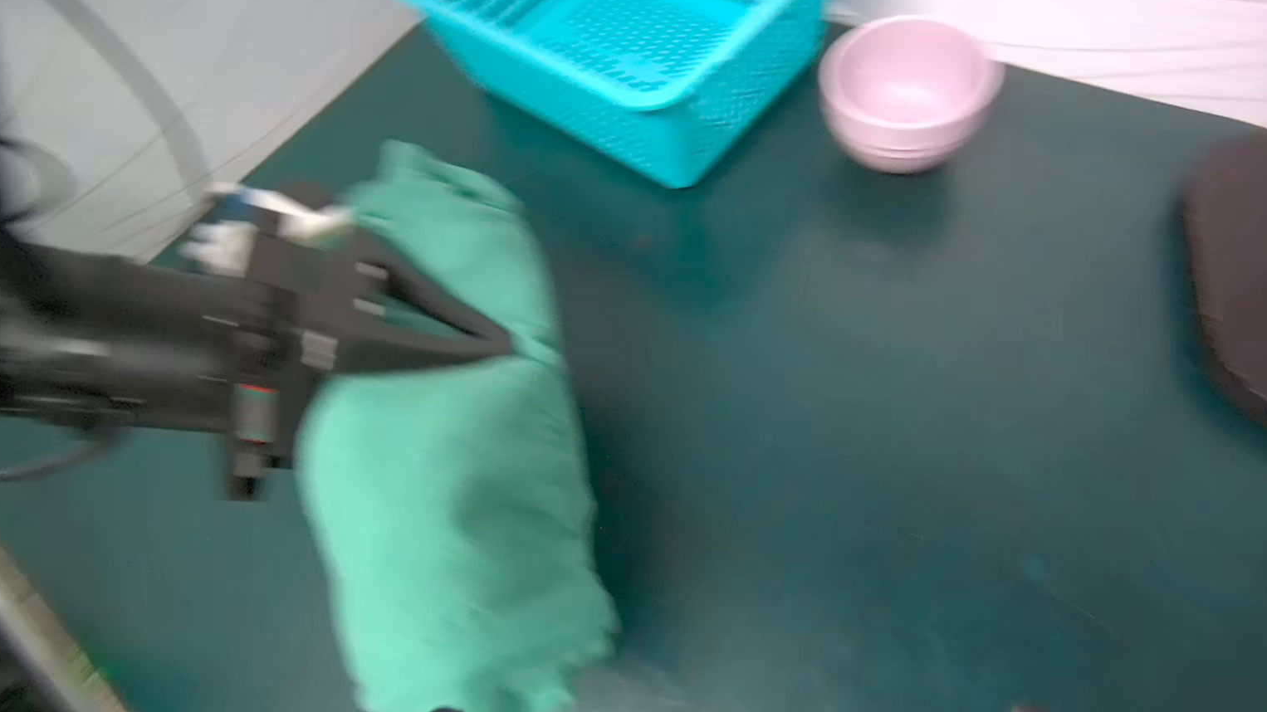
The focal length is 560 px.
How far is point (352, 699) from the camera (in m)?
0.324
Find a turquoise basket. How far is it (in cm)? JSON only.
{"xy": [647, 44], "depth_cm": 55.3}
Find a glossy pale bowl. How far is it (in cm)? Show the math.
Location: (912, 79)
Edges: (845, 147), (961, 31)
Span in pixels = √((961 − 845)² + (147 − 31)²) = 164 px
Physical span ≈ 12.3 cm
Distance = focal length × physical span ÷ span in pixels = 560 × 12.3 ÷ 164 = 42.0 cm
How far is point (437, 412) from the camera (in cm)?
21.6
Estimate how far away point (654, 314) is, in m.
0.416
